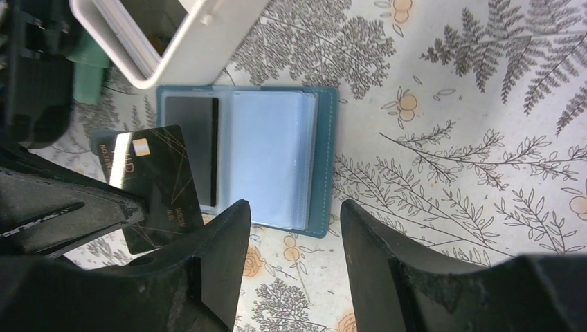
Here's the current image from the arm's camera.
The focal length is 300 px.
**Would the gripper need to travel left to come in line with the dark VIP credit card at (143,155), which stays still?
(A) Yes
(B) No**
A

**For a robot that picked up the dark VIP credit card at (143,155), which way would it carry it to reach the card holder at (274,155), left or right in the frame?
(A) right
(B) left**
A

**would the gripper's fingertips end up beyond the dark VIP credit card at (143,155) after going 0.1 metres forward?
(A) No
(B) Yes**
B

